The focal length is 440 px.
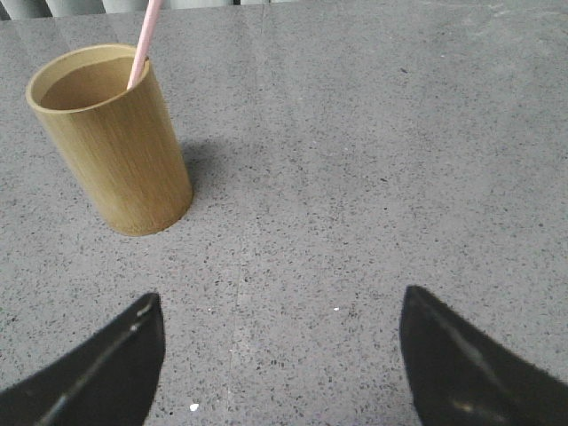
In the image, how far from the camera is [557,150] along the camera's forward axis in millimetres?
390

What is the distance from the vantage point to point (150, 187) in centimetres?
32.6

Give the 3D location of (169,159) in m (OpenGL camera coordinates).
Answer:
(-0.083, 0.032, -0.328)

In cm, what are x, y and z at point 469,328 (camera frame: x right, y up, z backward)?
(3.9, -2.6, -9.1)

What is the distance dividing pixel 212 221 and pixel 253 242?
0.04 meters

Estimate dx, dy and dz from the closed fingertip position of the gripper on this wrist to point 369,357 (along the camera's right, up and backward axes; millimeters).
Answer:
(54, -67, -166)

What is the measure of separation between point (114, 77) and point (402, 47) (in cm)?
34.3

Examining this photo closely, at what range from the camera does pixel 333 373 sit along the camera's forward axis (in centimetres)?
27.7

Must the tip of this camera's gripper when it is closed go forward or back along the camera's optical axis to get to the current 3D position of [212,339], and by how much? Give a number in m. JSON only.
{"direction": "forward", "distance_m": 0.182}

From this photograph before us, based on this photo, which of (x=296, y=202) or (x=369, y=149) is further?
(x=369, y=149)

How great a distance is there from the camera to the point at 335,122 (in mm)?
441

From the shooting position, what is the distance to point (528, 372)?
7.5cm

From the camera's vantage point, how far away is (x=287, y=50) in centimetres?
53.8

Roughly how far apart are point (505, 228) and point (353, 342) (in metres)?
0.15

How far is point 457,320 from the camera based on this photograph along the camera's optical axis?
94mm

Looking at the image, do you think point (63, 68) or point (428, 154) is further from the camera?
point (428, 154)

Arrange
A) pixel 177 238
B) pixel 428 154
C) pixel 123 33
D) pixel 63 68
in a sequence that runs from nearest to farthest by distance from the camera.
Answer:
pixel 63 68, pixel 177 238, pixel 428 154, pixel 123 33

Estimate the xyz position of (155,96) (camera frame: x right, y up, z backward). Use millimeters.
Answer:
(-84, 72, -296)

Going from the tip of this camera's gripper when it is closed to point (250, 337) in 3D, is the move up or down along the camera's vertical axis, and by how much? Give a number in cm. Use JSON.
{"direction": "down", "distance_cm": 6.0}

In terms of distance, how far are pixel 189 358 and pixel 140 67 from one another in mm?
196

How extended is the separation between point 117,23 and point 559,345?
62.8cm

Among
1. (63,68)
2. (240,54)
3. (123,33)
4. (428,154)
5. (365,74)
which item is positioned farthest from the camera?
(123,33)

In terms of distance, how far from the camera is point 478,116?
16.89 inches

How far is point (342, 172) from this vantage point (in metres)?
0.39

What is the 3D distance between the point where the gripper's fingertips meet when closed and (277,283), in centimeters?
20.8

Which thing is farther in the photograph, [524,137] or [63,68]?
[524,137]

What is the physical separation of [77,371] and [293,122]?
389mm
